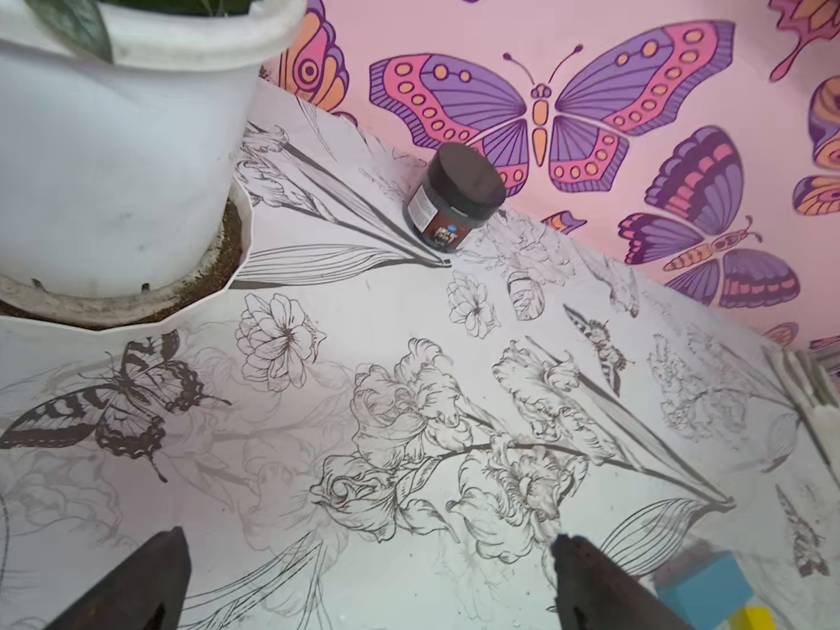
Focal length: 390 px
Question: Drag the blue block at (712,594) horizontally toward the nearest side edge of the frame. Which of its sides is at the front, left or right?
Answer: right

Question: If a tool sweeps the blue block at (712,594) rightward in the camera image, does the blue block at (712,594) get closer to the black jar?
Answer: no

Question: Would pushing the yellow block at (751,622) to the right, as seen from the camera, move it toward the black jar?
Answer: no

